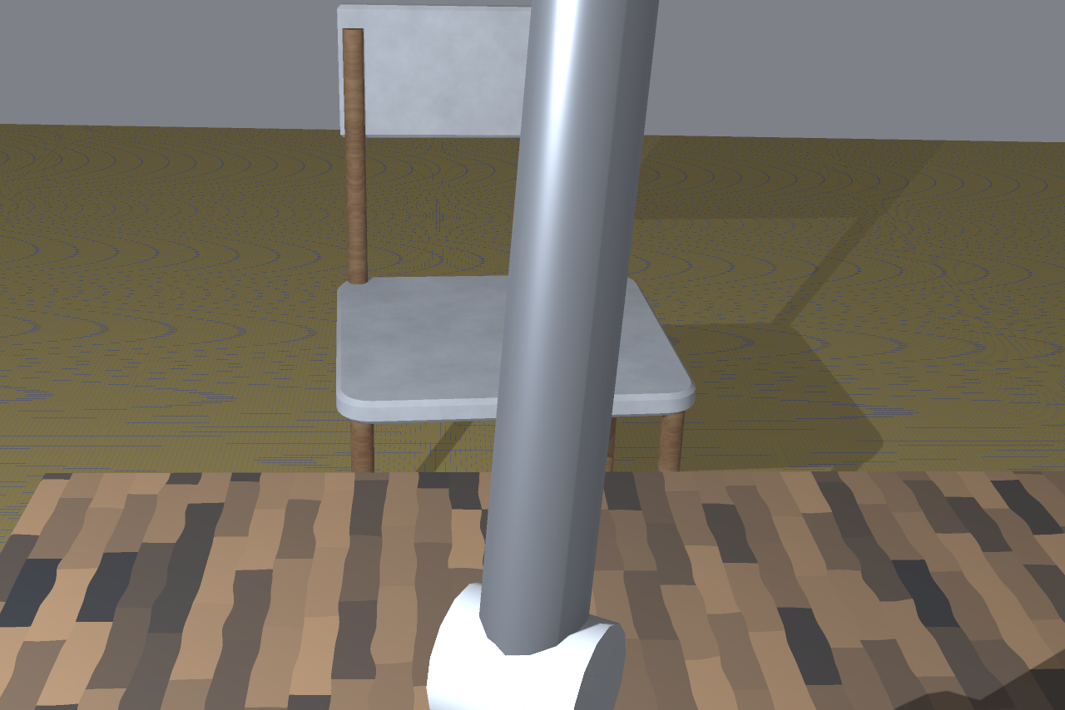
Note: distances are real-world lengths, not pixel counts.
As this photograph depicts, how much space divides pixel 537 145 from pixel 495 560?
157mm

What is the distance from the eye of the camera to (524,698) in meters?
0.490

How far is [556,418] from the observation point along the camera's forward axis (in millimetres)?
465

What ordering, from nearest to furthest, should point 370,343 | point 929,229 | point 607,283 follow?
point 607,283 → point 370,343 → point 929,229

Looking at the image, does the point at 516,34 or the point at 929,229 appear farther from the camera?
the point at 929,229

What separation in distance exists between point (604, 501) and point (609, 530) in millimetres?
42

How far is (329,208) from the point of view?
12.036 ft

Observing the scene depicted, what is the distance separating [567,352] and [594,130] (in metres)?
0.078

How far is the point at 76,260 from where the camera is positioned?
10.561 feet

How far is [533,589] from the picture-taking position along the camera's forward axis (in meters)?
0.485

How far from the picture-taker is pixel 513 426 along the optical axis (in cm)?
47.2

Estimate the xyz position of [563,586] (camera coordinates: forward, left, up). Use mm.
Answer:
(487, -12, -86)

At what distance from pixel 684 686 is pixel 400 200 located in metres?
3.052

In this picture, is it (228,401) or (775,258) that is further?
(775,258)

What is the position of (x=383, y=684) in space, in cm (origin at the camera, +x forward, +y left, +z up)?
(80.2, 9.2, -20.3)

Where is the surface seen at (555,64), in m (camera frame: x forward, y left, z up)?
(0.431, -0.008, 0.096)

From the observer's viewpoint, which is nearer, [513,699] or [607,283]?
[607,283]

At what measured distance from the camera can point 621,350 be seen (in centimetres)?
169.0

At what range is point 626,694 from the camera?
801 millimetres

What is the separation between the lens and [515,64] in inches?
70.25

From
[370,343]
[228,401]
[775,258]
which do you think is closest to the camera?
[370,343]

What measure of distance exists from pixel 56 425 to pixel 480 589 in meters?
2.092

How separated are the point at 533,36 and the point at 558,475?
15.5 cm
